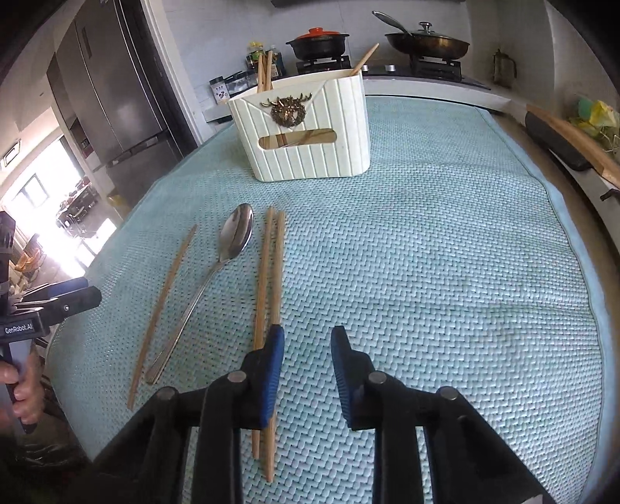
the surface at x=418, y=197 minus the surface at x=267, y=283 depth (cm) = 3.4
the surface at x=257, y=71 minus the surface at x=287, y=306 depth (cm) = 58.2
the surface at x=452, y=100 minus the surface at x=436, y=221 depth (cm) = 23.0
